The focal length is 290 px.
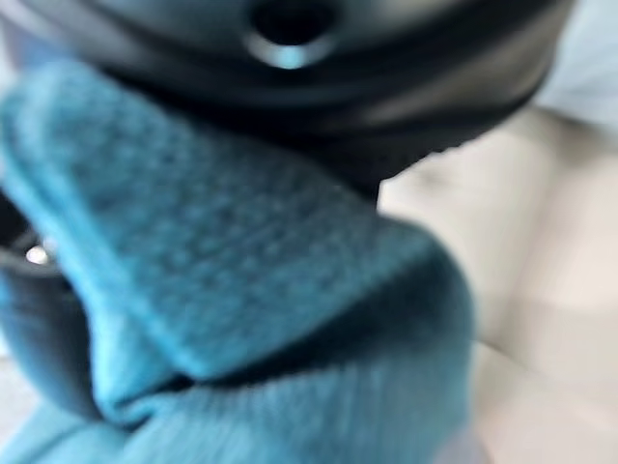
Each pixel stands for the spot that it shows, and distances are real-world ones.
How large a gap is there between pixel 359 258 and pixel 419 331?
0.079ft

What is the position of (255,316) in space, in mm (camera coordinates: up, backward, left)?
(-14, -56, 10)

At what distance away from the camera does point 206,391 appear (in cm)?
6.0

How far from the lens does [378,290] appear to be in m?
0.066

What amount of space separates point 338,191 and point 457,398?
0.195ft

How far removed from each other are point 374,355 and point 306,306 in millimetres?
20

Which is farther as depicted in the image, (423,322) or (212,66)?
(423,322)

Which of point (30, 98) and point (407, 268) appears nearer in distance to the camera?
point (30, 98)

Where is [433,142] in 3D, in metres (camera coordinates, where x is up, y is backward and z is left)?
(0.022, -0.064, -0.027)

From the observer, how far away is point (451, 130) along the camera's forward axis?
2.48 inches

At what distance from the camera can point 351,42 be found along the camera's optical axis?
4.5cm

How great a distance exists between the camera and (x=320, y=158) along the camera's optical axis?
2.48 inches

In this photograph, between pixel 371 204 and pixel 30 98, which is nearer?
pixel 30 98

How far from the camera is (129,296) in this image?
5.1cm

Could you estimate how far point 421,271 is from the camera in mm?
73

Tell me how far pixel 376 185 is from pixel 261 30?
4.2cm

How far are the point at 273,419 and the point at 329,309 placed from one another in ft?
0.077

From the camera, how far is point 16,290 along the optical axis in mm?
56

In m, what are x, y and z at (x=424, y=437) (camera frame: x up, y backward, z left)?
(-0.044, -0.066, -0.026)

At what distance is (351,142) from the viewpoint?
0.198 ft
